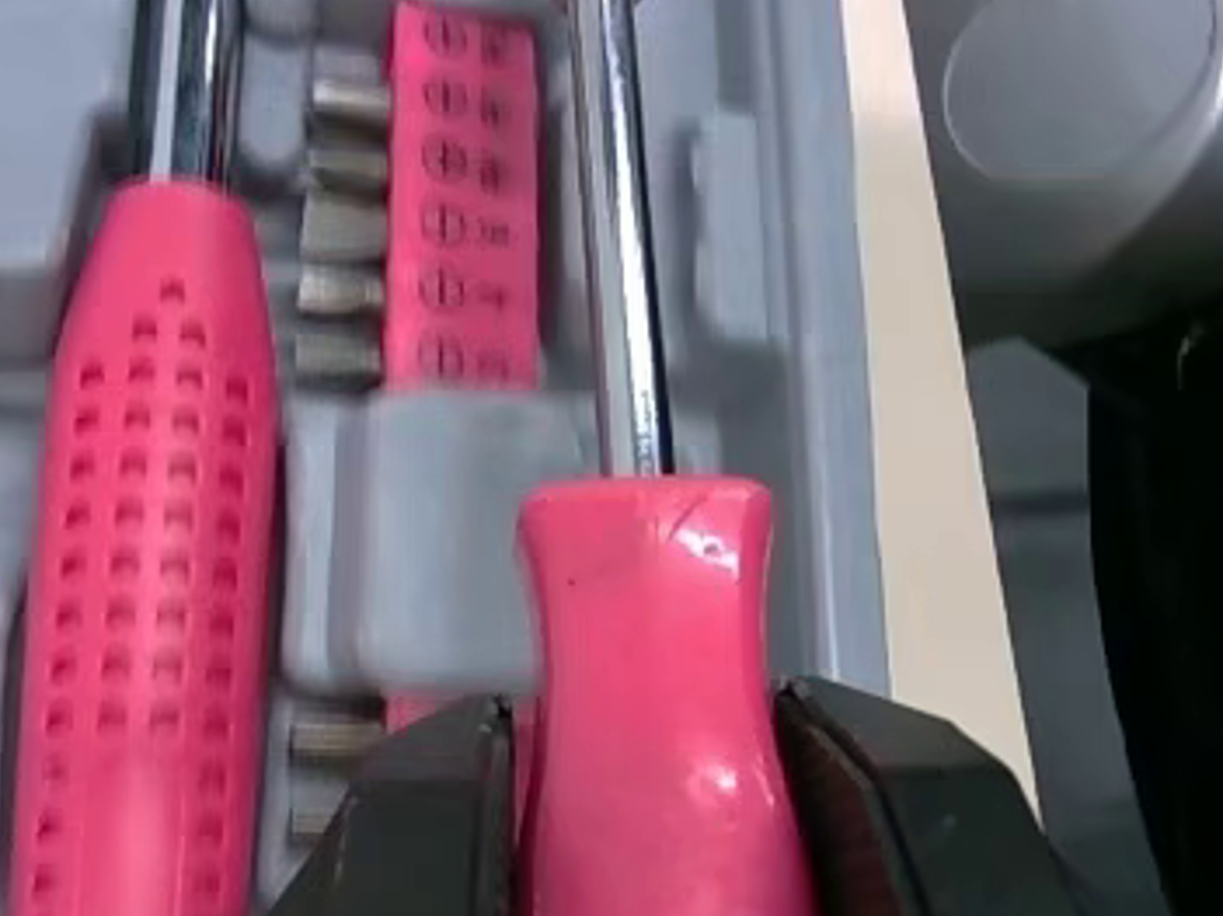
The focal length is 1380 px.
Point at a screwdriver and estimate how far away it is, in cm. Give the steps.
Location: (155, 499)
Endpoints: (37, 537), (269, 562)
Size in pixels = √((269 - 37)² + (562 - 537)²) = 233 px
Real size ≈ 2.1 cm
Distance = focal length × real size / size in pixels = 1380 × 2.1 / 233 = 12.4 cm
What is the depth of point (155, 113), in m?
0.142
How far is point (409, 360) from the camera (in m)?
0.139
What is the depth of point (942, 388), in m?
0.174
